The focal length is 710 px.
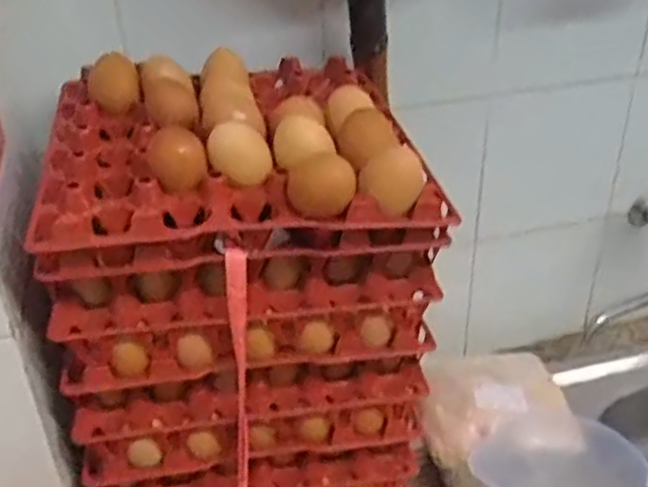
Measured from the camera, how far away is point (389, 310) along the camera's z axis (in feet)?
1.841

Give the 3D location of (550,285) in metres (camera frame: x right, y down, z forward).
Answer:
(0.336, 0.062, 1.054)

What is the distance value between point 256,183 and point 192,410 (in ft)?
0.665

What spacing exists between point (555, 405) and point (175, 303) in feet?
1.664

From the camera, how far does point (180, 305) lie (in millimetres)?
530

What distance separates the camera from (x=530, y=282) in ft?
3.454

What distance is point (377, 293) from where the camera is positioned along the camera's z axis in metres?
0.552

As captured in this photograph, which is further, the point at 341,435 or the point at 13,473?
the point at 341,435

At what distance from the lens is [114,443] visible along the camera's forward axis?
56.2 centimetres

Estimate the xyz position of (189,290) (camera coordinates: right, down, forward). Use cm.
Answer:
(-10.0, 3.5, 52.7)

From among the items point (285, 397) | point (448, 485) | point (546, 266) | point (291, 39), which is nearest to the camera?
point (285, 397)

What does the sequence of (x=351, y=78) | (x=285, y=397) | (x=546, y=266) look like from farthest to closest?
(x=546, y=266) → (x=351, y=78) → (x=285, y=397)

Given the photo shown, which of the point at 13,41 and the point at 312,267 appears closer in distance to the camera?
the point at 312,267

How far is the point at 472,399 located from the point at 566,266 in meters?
0.303

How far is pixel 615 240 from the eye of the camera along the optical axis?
100.5 cm

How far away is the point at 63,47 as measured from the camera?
2.137ft

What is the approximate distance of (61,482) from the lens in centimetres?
56.4

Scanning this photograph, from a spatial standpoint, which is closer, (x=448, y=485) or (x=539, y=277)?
(x=448, y=485)

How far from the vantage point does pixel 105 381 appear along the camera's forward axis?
1.722 feet

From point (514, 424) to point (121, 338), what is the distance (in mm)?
479

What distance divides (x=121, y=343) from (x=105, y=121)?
196 millimetres

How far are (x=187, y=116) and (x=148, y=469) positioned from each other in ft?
0.952

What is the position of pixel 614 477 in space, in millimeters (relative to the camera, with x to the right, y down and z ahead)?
(315, 254, 772)
